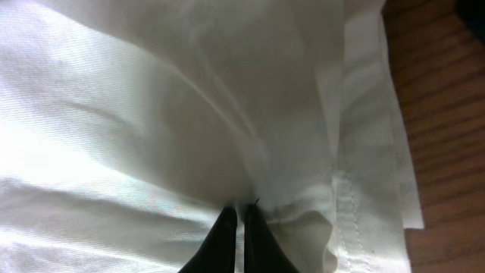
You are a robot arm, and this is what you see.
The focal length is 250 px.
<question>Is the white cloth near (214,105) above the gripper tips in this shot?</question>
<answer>Yep</answer>
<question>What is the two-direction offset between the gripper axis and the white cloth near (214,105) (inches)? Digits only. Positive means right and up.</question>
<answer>-0.3, 1.8</answer>
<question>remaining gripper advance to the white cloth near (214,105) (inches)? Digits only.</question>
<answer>0.3</answer>
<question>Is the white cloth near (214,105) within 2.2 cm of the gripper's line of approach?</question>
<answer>Nope</answer>
